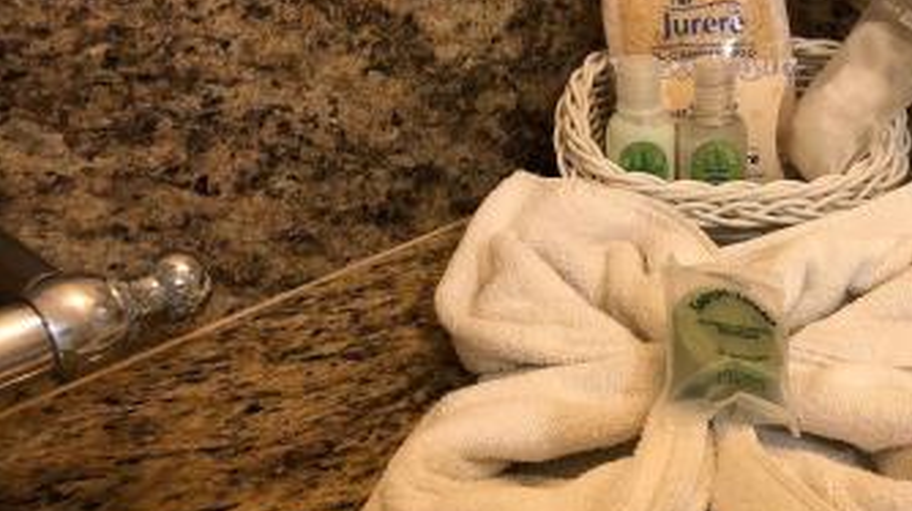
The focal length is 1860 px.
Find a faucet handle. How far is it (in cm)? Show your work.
Pixel: (113, 310)
Opposite edges: (45, 329), (208, 277)
Size in the image = √((208 - 45)² + (329 - 277)²) = 171 px
True size ≈ 7.1 cm
Distance = focal length × true size / size in the image = 1860 × 7.1 / 171 = 77.2 cm
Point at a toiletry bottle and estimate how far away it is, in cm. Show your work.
Pixel: (714, 127)
Opposite edges: (711, 181), (716, 58)
Size in the image = √((716 - 711)² + (181 - 58)²) = 123 px
True size ≈ 6.8 cm
Distance = focal length × true size / size in the image = 1860 × 6.8 / 123 = 102.8 cm
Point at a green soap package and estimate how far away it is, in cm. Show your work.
Pixel: (727, 342)
Opposite edges: (689, 266), (765, 422)
Size in the image = √((765 - 689)² + (422 - 266)²) = 174 px
True size ≈ 7.7 cm
Distance = focal length × true size / size in the image = 1860 × 7.7 / 174 = 82.3 cm
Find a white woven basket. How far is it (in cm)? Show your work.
Pixel: (724, 198)
Opposite edges: (555, 135), (902, 181)
Size in the image = √((902 - 555)² + (181 - 135)²) = 350 px
True size ≈ 19.3 cm
Distance = focal length × true size / size in the image = 1860 × 19.3 / 350 = 102.6 cm
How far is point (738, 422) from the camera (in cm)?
81.9
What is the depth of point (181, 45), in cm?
94.9
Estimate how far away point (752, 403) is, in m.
0.82
